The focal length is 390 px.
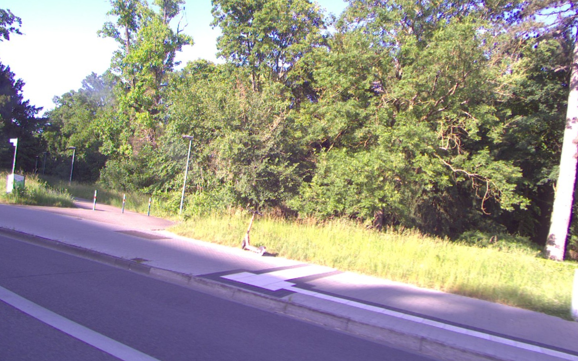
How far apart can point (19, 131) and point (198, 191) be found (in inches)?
1138

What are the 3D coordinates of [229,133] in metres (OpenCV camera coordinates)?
(-3.19, -2.41, 20.67)

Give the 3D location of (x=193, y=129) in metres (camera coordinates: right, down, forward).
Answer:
(-5.85, -2.99, 23.55)

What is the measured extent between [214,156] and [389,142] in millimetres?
9345

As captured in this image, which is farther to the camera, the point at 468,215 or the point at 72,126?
the point at 72,126

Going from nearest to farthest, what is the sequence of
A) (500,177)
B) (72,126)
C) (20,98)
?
(500,177) → (20,98) → (72,126)

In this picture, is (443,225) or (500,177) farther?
(443,225)

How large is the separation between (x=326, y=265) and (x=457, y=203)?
25189 mm

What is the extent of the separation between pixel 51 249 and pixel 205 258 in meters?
3.50

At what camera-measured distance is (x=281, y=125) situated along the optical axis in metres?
22.3

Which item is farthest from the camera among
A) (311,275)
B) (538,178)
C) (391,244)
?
(538,178)

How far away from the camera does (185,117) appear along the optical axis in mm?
23948

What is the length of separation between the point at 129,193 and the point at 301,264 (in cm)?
2768

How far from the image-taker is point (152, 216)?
70.3ft

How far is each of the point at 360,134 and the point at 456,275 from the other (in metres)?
11.3

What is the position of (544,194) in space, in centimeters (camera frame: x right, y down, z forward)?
(3059, 174, 4823)

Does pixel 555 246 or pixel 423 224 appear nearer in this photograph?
pixel 555 246

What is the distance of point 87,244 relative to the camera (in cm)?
899

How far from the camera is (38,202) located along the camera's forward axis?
1728cm

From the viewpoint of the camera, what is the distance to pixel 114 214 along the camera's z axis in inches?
732

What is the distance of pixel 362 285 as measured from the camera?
8.27 m

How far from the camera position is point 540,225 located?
4608 cm

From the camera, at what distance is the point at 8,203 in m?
15.9
